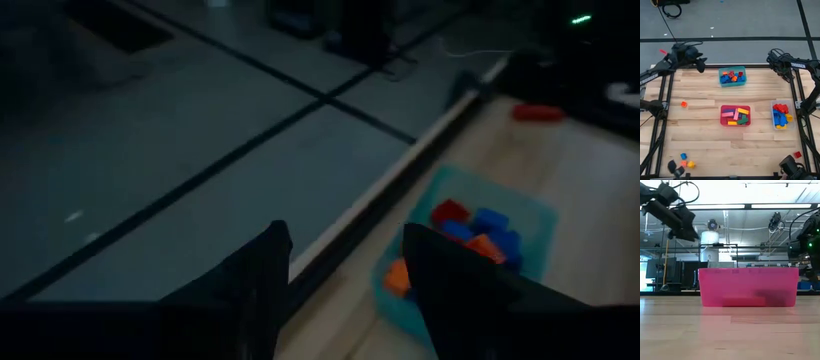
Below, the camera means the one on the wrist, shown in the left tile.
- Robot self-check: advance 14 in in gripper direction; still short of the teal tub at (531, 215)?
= Nope.
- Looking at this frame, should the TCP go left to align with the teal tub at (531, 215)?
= Nope.
